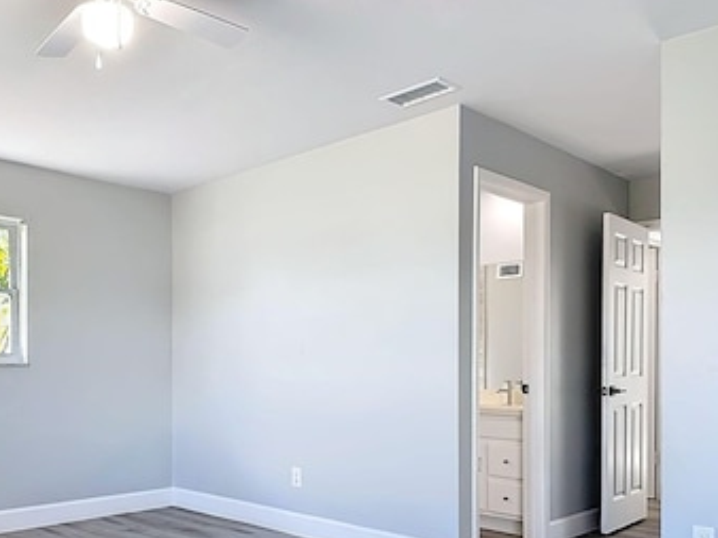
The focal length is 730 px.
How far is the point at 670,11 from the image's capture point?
122 inches

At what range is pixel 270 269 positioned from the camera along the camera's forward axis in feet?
16.1

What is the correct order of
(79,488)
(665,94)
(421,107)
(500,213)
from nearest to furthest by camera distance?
1. (665,94)
2. (421,107)
3. (79,488)
4. (500,213)

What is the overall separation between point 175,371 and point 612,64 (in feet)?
11.8

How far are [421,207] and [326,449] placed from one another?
5.10 feet

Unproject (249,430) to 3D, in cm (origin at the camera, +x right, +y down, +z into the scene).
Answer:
(-76, 112, 490)

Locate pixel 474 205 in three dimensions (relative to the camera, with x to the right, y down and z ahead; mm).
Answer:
(595, -324, 4136)

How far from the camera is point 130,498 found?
5.05m

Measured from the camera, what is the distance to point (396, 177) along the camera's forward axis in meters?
4.28

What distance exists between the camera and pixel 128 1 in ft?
8.01

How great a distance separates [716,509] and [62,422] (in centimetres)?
385

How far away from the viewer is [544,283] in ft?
15.5

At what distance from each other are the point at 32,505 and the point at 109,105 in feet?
8.83

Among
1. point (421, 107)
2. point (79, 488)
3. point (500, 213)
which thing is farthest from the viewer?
point (500, 213)

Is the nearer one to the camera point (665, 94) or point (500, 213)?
point (665, 94)

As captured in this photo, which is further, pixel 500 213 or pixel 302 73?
pixel 500 213

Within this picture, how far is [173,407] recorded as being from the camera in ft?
17.9

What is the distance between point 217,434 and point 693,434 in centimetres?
312

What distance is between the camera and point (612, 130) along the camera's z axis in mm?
4554

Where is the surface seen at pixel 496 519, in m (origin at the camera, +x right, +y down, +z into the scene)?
(0.90, 1.69, 4.92)

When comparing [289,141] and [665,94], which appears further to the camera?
[289,141]

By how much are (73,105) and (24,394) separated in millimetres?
2037

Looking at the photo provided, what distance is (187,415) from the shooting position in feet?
17.5
